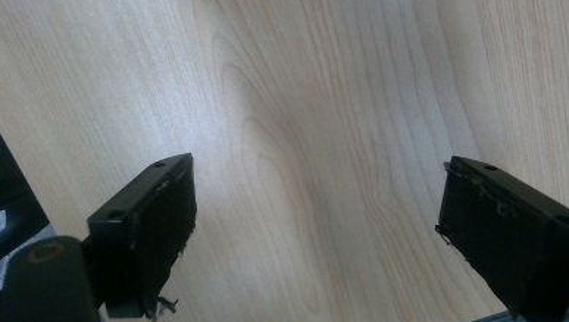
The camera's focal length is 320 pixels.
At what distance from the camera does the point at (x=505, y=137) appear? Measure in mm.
About 179 mm.
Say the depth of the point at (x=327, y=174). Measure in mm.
About 181 mm.
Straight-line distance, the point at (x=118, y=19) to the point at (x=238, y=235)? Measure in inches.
About 5.1 in.
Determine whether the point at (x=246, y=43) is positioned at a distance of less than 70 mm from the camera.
No.
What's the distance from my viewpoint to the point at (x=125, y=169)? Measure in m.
About 0.176 m.
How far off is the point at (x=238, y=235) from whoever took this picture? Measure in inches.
About 7.4 in.
